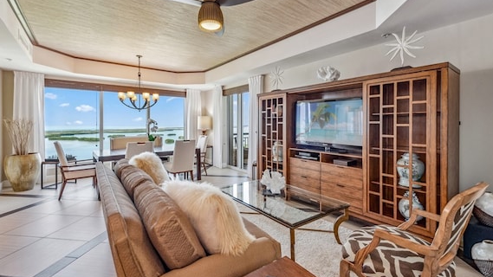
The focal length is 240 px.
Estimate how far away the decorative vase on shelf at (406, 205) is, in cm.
256.8
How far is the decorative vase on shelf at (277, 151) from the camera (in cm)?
423.0
